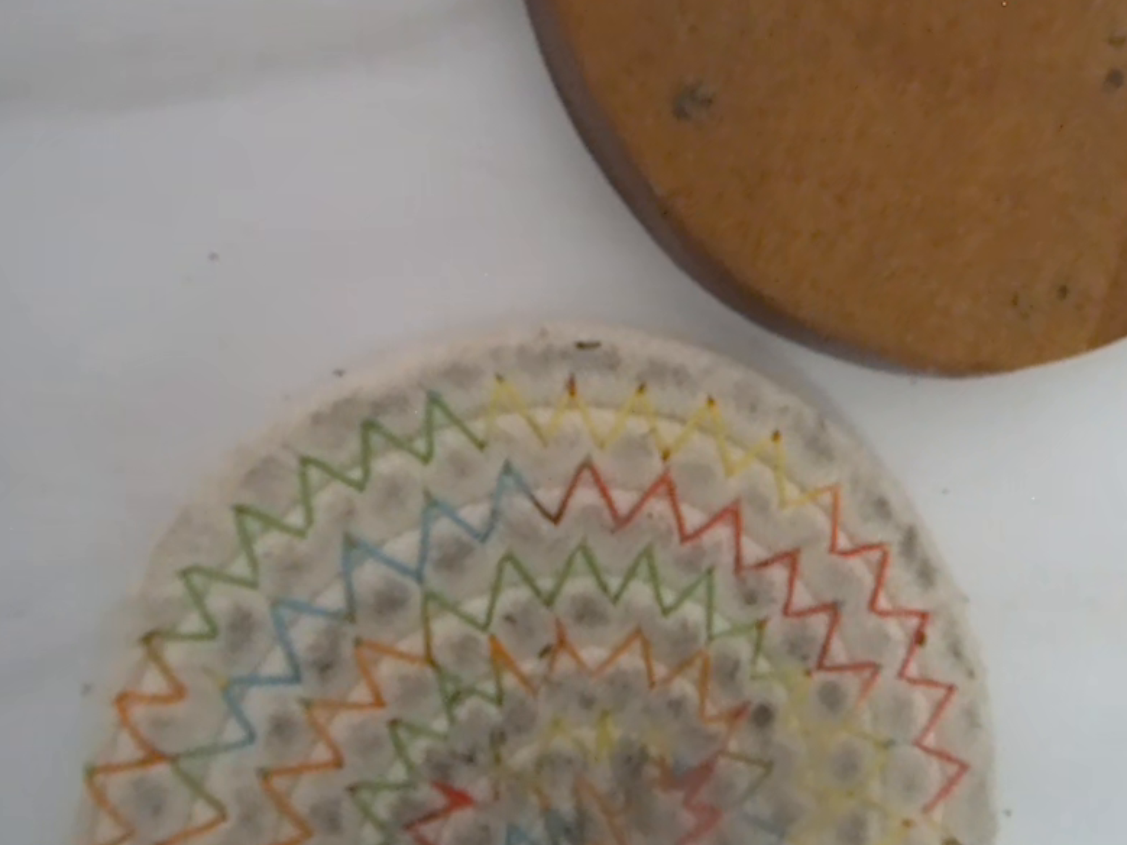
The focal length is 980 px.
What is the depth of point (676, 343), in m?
0.107
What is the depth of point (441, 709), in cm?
10.1
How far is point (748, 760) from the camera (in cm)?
10.6
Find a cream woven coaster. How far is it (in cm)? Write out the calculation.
Location: (537, 735)
Endpoints: (80, 830), (993, 830)
Size in pixels = 993 - 80 = 913 px
Physical size ~ 9.8 cm
Distance from the camera = focal length * physical size / size in pixels = 980 * 9.8 / 913 = 10.5 cm
